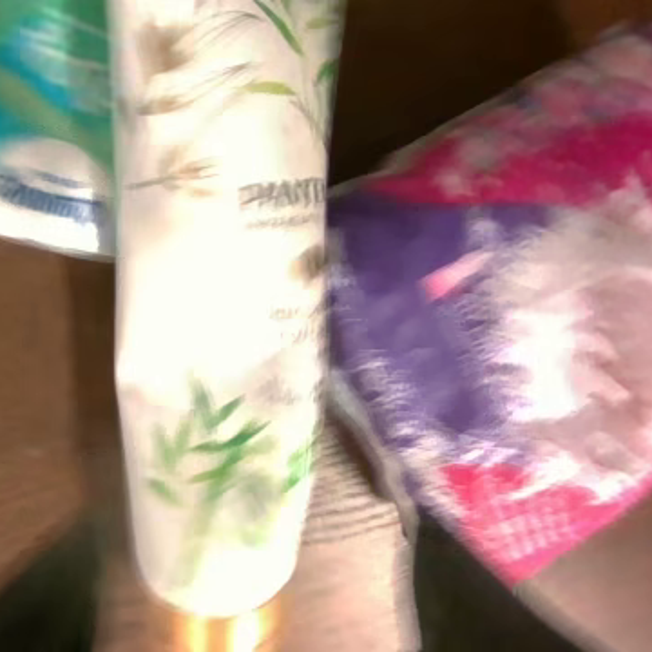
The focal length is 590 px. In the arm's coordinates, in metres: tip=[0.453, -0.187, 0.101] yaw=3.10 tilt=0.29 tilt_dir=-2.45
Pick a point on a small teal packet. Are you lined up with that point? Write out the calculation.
Small teal packet: pixel (20, 172)
Where the gripper would land: (201, 419)
Gap right in the image ≈ -0.042 m
Gap up in the image ≈ 0.058 m
Image right, in the arm's axes = (cos(yaw), sin(yaw)) = (cos(3.10), sin(3.10)) = (-0.999, 0.042)
Image up, in the arm's axes = (-sin(yaw), cos(yaw)) = (-0.042, -0.999)
Move = gap right × image right + gap up × image up = -0.042 × (-0.999, 0.042) + 0.058 × (-0.042, -0.999) = (0.040, -0.060) m
Goal = tip + move = (0.453, -0.187) + (0.040, -0.060) = (0.493, -0.247) m
Distance to move = √(0.040² + (-0.060)²) = 0.072 m
Lined up (within 0.02 m)? 0.072 ≥ 0.02, so no
